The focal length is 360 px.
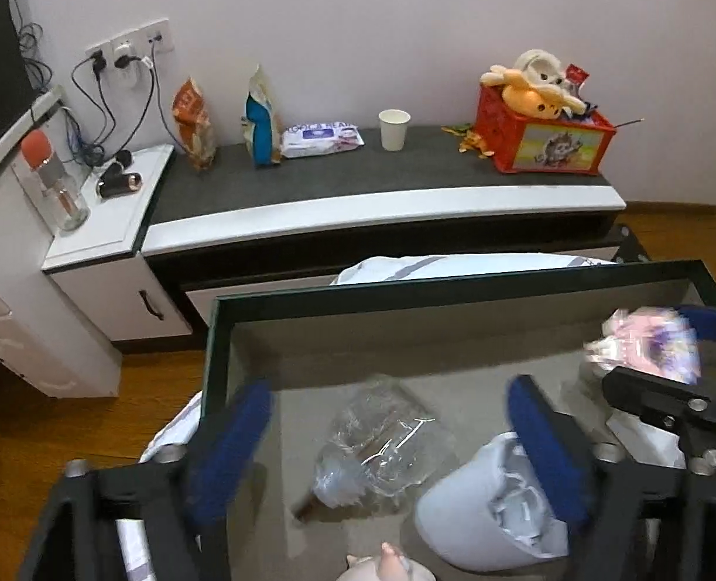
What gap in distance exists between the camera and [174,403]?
0.895 metres

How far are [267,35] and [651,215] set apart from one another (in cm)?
182.0

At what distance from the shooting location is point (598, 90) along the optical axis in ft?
2.743

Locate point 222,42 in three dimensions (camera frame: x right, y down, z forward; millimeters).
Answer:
(-337, -584, 666)

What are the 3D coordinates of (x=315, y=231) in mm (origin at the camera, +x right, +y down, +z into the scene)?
(-85, -115, 703)

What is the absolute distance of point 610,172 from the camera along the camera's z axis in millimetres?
1126

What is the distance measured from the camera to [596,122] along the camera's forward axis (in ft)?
2.361

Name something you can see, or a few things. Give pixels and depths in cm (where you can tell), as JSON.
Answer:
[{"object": "tray", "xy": [230, 308], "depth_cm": 14.5}, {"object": "white cup-shaped holder", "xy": [488, 507], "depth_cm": 9.3}, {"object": "clear glass bottle", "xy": [380, 443]}]

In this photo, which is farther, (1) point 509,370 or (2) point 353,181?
(2) point 353,181

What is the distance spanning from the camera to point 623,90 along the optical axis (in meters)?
0.824

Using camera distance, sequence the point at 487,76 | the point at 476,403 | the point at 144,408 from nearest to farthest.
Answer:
the point at 476,403
the point at 487,76
the point at 144,408

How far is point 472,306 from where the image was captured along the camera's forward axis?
159 mm

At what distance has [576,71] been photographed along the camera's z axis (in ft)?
2.423

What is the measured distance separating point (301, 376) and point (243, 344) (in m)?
0.036

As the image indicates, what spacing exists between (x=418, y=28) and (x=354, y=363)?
2.849 feet

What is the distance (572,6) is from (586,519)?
1130mm

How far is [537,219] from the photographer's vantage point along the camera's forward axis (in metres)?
0.754

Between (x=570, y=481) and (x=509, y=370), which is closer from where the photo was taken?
(x=570, y=481)
